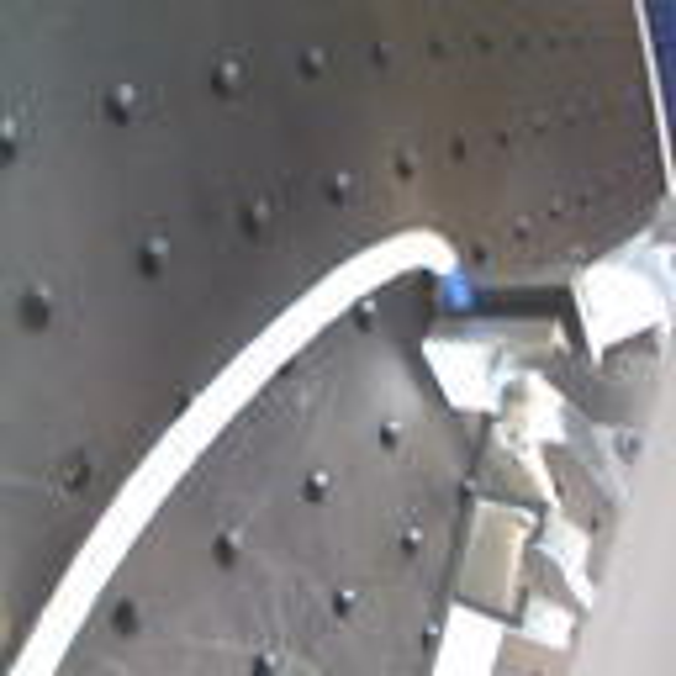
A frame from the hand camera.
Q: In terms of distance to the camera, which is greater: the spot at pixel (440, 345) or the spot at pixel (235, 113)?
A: the spot at pixel (440, 345)
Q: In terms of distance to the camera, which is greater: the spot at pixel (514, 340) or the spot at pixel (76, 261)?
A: the spot at pixel (514, 340)
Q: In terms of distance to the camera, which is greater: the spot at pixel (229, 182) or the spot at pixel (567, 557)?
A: the spot at pixel (567, 557)
